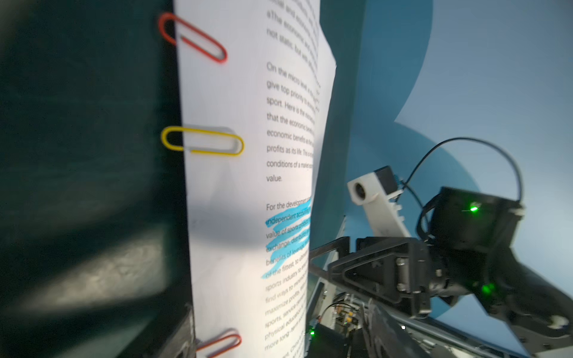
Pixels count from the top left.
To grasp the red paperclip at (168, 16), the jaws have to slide left.
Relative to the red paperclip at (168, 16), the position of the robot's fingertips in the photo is lower.
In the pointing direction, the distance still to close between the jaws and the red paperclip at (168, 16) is 2 centimetres.
